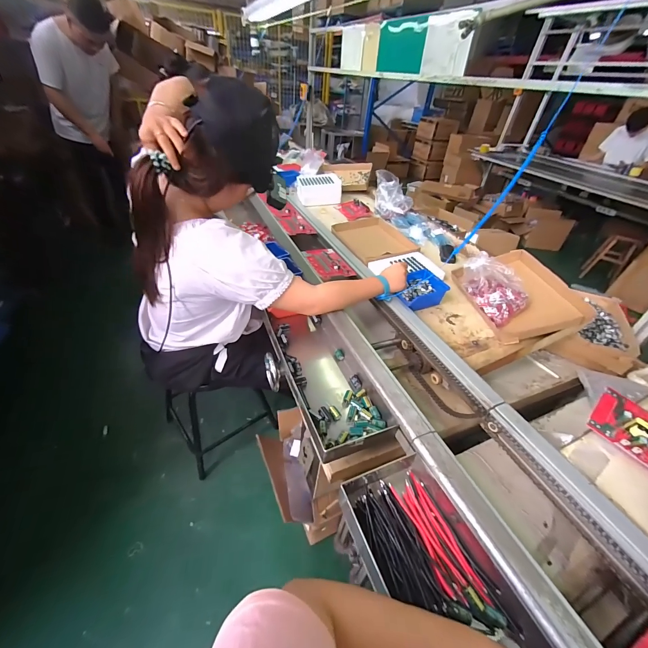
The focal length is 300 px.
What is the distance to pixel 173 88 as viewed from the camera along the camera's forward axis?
67.8 cm

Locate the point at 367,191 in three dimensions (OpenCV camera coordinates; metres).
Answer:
(0.228, -0.698, 1.569)

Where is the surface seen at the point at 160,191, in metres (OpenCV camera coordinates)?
(-0.322, -0.262, 0.588)

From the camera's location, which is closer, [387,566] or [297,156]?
[387,566]

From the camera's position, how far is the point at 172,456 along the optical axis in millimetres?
1191

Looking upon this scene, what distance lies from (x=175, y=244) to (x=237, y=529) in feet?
3.133

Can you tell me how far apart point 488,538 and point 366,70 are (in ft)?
7.466

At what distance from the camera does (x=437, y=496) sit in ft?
1.592

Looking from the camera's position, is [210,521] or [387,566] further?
[210,521]

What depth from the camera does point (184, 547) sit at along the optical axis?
0.973 metres

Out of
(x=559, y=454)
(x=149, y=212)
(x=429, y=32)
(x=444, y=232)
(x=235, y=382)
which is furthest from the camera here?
(x=429, y=32)

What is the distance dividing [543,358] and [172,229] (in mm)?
1043

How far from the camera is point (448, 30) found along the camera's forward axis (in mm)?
1287

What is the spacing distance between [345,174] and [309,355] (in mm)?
1144

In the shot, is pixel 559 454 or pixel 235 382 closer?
pixel 559 454

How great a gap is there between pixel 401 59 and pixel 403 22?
142mm

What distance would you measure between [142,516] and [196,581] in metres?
0.301

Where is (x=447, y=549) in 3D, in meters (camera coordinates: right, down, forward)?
(0.185, 0.336, 0.444)

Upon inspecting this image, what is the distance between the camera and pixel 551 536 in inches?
20.52

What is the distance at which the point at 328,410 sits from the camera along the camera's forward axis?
604 mm

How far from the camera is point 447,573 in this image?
415 millimetres

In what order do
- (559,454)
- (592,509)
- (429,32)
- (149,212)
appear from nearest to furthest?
1. (592,509)
2. (559,454)
3. (149,212)
4. (429,32)

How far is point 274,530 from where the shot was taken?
102.4 cm
